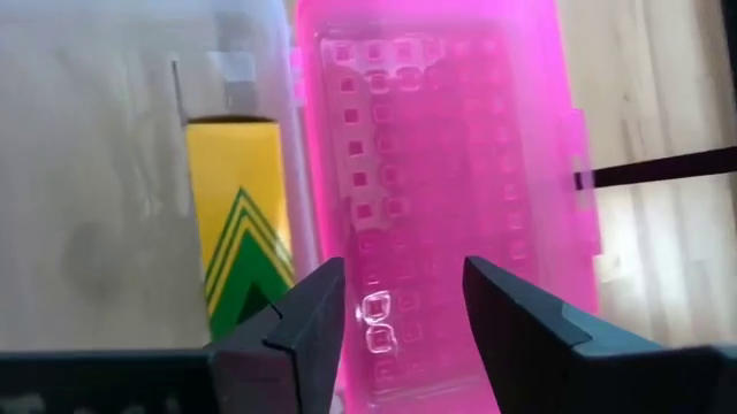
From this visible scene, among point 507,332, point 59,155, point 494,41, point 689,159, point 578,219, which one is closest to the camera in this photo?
point 507,332

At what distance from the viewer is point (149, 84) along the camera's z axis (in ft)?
0.550

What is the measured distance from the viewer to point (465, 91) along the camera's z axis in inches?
8.57

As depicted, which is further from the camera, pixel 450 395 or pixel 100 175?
pixel 450 395

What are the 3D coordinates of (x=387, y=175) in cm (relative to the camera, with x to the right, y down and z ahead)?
(0.6, -1.7, 20.0)

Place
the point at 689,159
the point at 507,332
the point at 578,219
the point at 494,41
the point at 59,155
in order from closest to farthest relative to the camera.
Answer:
1. the point at 507,332
2. the point at 59,155
3. the point at 689,159
4. the point at 494,41
5. the point at 578,219

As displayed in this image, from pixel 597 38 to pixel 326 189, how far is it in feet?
0.743

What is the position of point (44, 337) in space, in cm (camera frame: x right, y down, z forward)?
(-13.6, 5.3, 15.2)

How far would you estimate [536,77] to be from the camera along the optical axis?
0.780 feet

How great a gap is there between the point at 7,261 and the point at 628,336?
21.0cm

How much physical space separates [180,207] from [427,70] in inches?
5.79

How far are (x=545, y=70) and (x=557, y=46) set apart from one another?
24 mm

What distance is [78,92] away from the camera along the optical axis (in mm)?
158

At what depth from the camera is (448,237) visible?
210 mm

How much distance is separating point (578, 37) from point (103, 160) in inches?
11.59

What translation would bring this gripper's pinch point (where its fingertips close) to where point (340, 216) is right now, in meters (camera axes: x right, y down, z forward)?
(-0.029, -0.014, 0.082)

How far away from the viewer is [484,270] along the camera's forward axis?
9.3 cm

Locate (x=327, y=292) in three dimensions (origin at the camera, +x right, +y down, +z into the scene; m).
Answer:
(-0.010, 0.018, 0.079)

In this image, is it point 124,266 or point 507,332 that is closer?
point 507,332

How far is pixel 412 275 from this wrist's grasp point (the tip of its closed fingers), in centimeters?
9.5

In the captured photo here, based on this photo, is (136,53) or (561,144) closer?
(136,53)

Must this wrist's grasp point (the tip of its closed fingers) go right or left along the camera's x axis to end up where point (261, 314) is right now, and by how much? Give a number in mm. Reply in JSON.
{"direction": "left", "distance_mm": 32}

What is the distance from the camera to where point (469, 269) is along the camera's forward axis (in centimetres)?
10.2

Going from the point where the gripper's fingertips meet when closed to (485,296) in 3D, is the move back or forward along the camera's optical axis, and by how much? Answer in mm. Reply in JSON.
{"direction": "back", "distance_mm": 19}

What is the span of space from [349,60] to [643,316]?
267 mm

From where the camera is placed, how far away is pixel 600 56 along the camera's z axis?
0.264 meters

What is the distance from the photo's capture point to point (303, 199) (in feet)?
0.611
